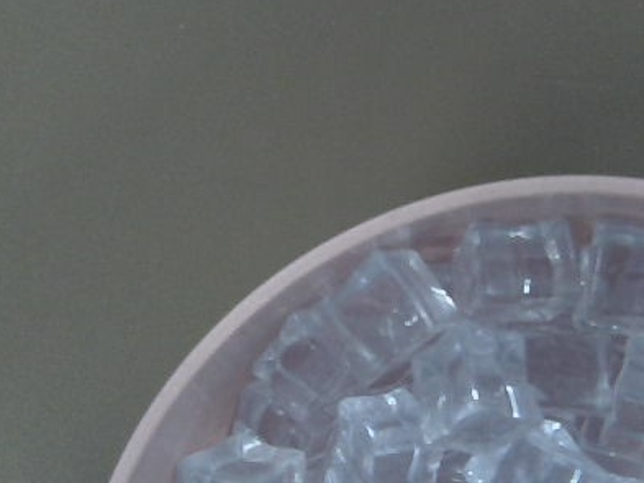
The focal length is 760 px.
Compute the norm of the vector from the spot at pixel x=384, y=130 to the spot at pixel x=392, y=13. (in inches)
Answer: 1.5 in
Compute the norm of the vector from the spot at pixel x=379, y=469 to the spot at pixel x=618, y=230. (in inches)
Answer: 3.1 in
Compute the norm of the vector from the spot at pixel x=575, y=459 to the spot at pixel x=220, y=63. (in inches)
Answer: 6.4 in
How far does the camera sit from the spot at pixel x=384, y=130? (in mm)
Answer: 248 mm
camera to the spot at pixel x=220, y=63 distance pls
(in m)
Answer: 0.253 m
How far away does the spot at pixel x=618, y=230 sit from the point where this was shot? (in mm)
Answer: 170 mm
